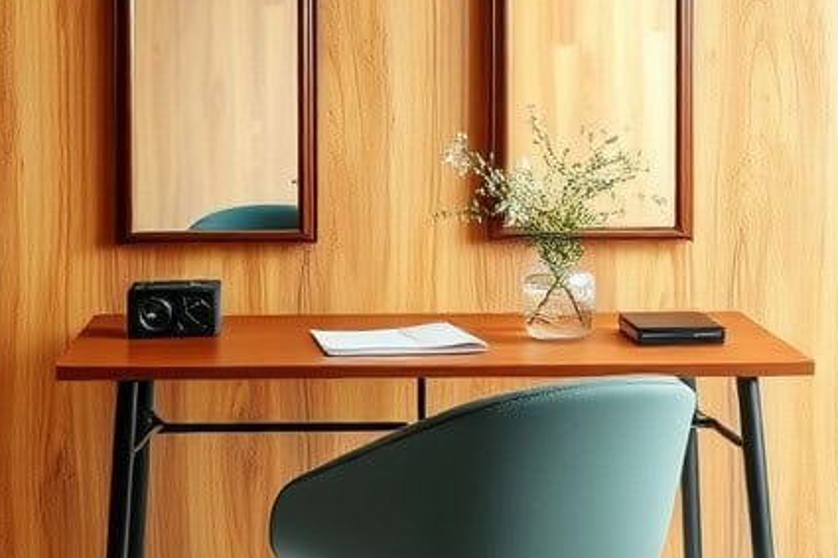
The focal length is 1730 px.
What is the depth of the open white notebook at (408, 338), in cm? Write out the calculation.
Endpoints: (317, 346), (480, 338)
Physical size ~ 27.5 cm
Size in pixels = sqrt((480 - 317)**2 + (346 - 338)**2) = 163 px
Depth = focal length * physical size / size in pixels = 1730 * 27.5 / 163 = 291.9 cm
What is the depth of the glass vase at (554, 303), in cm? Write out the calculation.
Endpoints: (538, 256), (538, 340)
Physical size ~ 14.7 cm
Size in pixels = 340 - 256 = 84 px
Depth = focal length * physical size / size in pixels = 1730 * 14.7 / 84 = 302.8 cm
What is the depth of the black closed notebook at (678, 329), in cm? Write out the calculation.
Endpoints: (619, 329), (726, 329)
Physical size ~ 17.6 cm
Size in pixels = 726 - 619 = 107 px
Depth = focal length * physical size / size in pixels = 1730 * 17.6 / 107 = 284.6 cm
